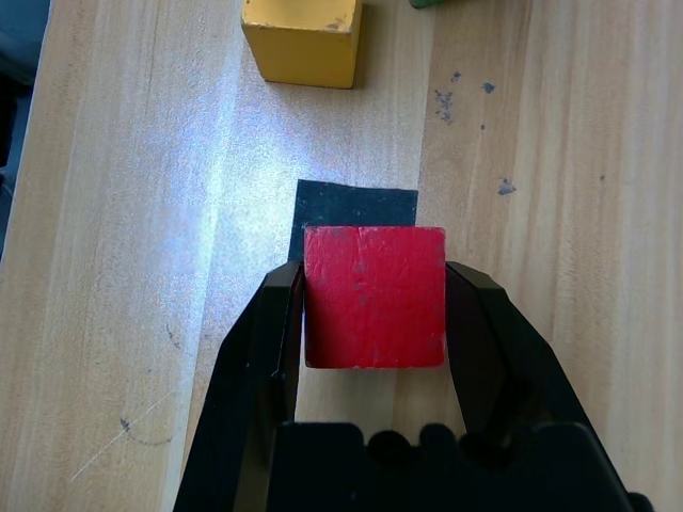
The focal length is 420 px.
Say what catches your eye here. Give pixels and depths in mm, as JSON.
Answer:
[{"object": "red block", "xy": [375, 296], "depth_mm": 123}]

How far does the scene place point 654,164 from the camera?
6.55 inches

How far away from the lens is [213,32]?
18.4 cm

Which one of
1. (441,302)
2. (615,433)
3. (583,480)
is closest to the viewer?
(583,480)

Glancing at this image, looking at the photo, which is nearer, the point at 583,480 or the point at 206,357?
the point at 583,480

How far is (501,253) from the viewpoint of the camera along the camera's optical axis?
166mm

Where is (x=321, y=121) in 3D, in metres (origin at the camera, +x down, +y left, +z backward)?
(-0.057, 0.006, -0.177)

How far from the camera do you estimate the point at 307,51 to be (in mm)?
158

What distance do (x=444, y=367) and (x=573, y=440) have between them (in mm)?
104

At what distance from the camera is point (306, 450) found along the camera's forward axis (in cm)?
6.0

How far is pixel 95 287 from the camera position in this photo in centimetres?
17.2

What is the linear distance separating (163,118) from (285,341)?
0.443 ft

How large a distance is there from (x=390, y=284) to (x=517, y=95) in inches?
4.25

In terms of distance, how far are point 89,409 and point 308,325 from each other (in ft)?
0.350

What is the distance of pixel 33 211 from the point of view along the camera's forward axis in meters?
0.179

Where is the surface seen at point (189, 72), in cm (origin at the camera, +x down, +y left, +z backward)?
(-8.0, 6.4, -18.3)

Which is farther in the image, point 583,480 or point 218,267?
point 218,267

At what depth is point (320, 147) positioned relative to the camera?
0.176 metres
